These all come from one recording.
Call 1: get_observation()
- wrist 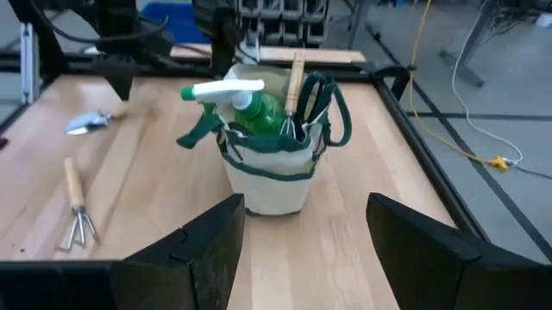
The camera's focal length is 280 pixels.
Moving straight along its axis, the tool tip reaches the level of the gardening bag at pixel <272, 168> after 0.19 m.
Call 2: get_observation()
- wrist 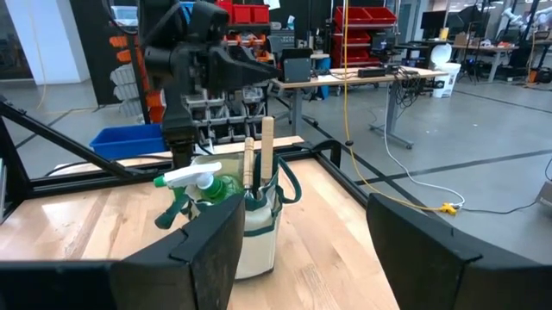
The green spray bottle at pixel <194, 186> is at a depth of 0.42 m.
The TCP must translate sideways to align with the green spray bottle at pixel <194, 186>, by 0.13 m to the left.
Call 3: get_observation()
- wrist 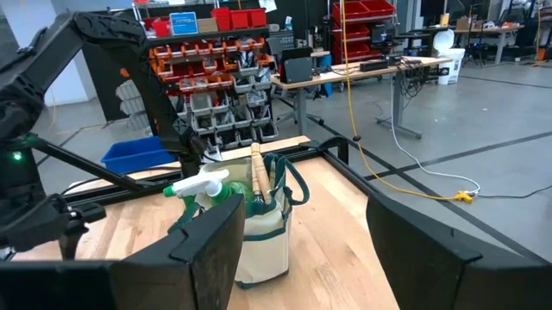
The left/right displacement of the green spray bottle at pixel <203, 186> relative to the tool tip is 0.12 m to the left.
